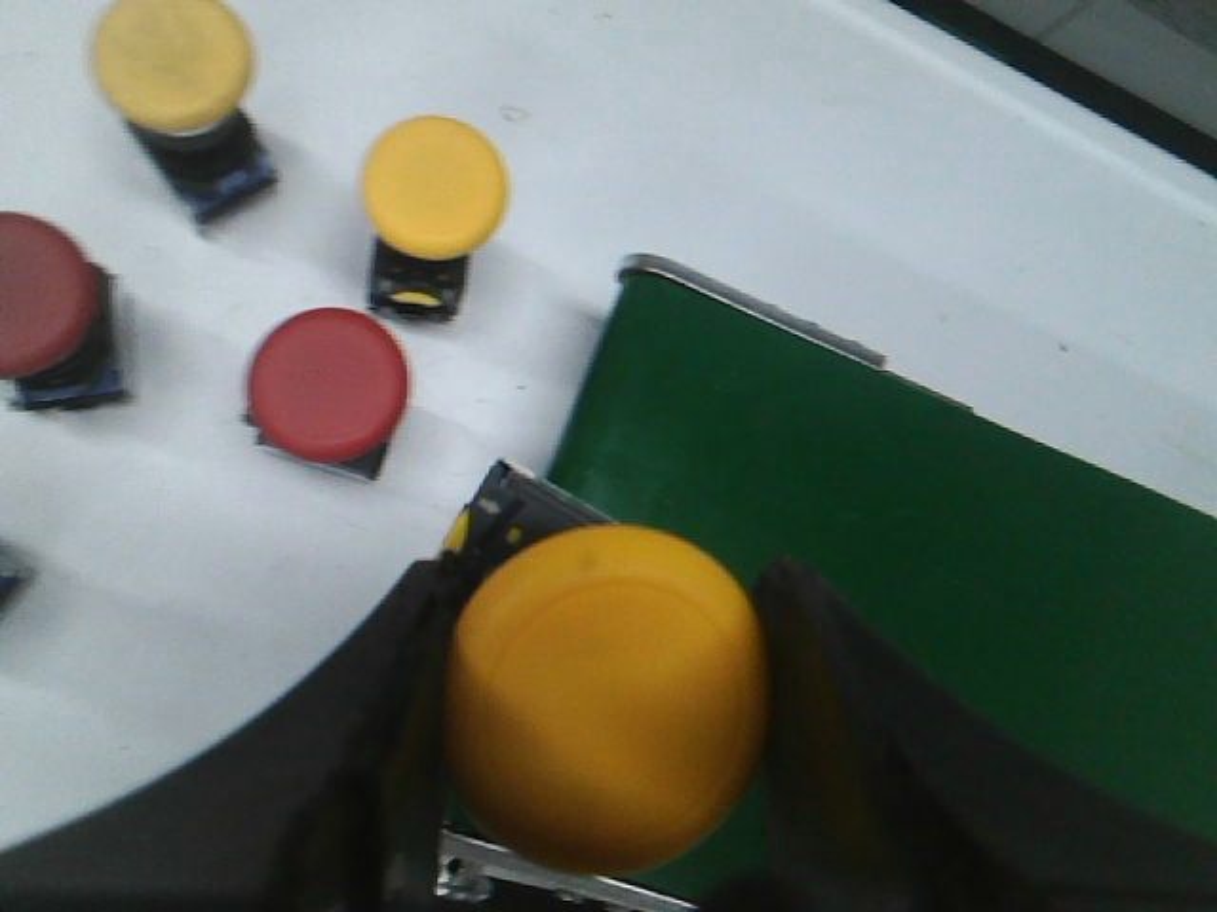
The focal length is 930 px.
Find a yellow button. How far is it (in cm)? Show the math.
Location: (432, 171)
Opposite edges: (435, 116), (435, 259)
Apparent span = 259 - 116 = 143 px
Real span ≈ 3.8 cm
Depth = focal length × real span / apparent span = 930 × 3.8 / 143 = 24.7 cm
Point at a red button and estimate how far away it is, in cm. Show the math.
Location: (328, 375)
Opposite edges: (250, 384), (407, 384)
Apparent span = 407 - 250 = 157 px
Real span ≈ 3.7 cm
Depth = focal length × real span / apparent span = 930 × 3.7 / 157 = 21.9 cm
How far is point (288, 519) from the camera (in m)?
0.29
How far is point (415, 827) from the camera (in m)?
0.10
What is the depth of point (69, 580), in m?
0.27
